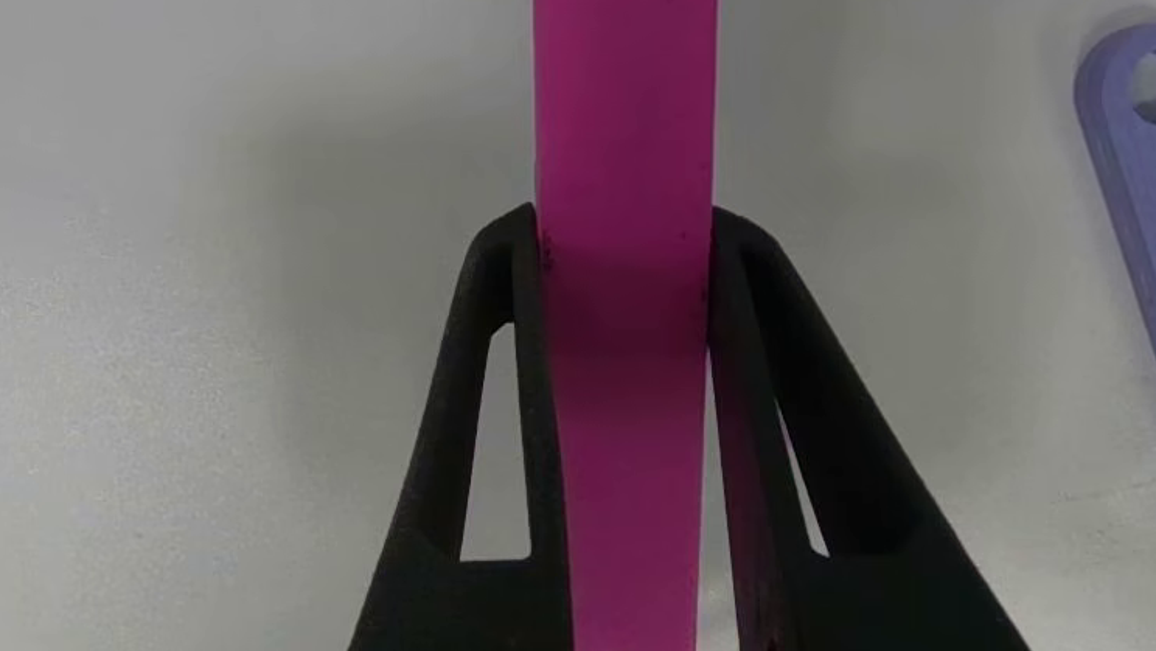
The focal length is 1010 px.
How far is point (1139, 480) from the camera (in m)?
0.151
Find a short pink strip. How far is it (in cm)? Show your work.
Pixel: (623, 196)
Endpoints: (538, 232), (710, 232)
Apparent span = 710 - 538 = 172 px
Physical span ~ 2.0 cm
Distance from the camera = focal length * physical span / apparent span = 1010 * 2.0 / 172 = 11.7 cm
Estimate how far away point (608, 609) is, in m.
0.131
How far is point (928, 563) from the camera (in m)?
0.079
